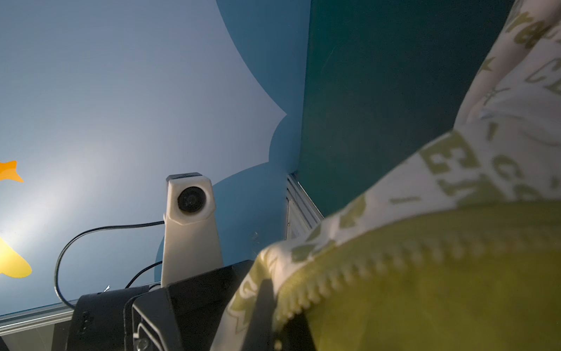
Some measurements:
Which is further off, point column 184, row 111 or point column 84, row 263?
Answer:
Point column 84, row 263
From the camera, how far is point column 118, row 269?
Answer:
63.1 cm
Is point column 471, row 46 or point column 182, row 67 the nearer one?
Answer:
Point column 471, row 46
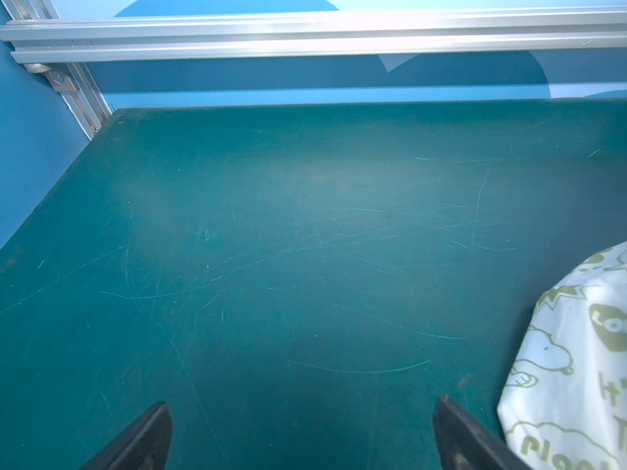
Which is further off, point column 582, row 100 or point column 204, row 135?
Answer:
Point column 582, row 100
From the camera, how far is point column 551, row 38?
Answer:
30.2 cm
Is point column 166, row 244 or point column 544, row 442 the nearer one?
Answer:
Point column 544, row 442
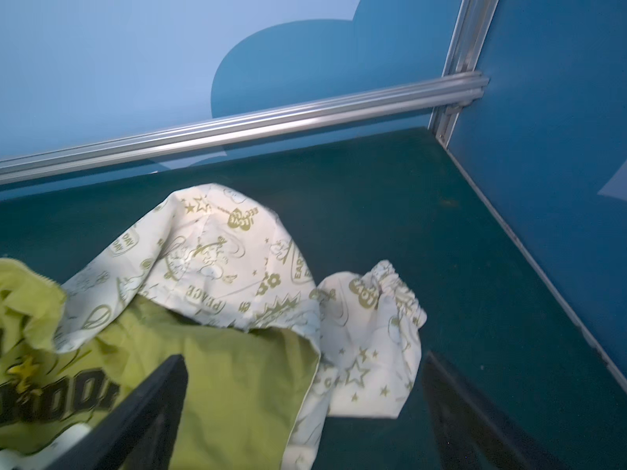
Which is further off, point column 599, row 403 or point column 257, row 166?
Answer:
Point column 257, row 166
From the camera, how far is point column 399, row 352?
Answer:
26.9 cm
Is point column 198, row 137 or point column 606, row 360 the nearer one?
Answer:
Point column 606, row 360
